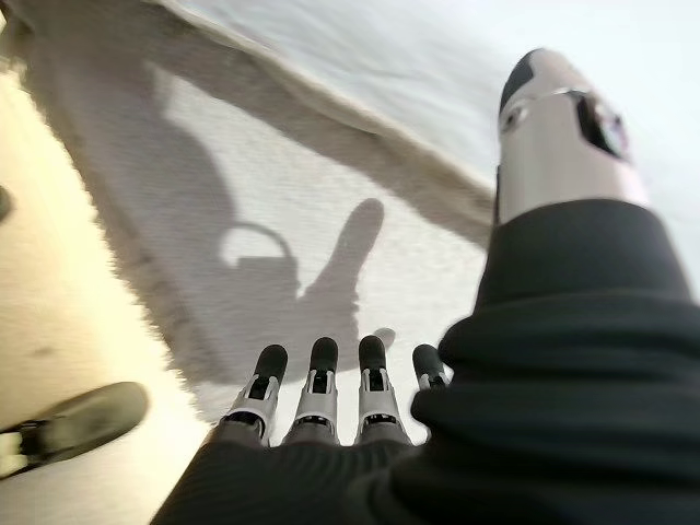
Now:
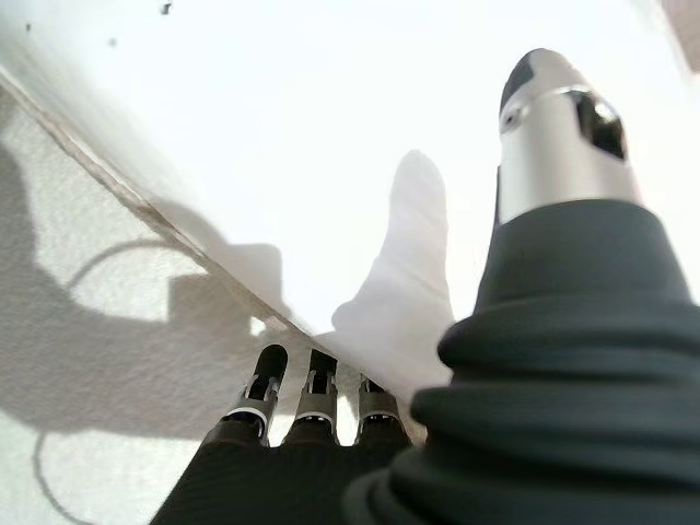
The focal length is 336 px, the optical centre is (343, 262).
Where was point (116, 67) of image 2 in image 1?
out of view
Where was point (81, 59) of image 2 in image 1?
out of view
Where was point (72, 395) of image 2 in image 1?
[344, 277]
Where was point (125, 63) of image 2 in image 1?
out of view
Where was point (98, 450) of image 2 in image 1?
[382, 315]
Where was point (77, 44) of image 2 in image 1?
out of view
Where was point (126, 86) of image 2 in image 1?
out of view
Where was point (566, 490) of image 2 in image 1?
on the gripper
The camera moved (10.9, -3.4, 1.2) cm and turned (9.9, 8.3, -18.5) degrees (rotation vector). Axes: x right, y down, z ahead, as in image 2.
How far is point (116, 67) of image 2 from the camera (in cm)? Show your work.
Same point in image 1: out of view, so can't triangulate
Estimated depth ≈ 12.2 cm
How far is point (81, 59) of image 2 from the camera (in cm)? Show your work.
Same point in image 1: out of view, so can't triangulate
Estimated depth ≈ 12.8 cm
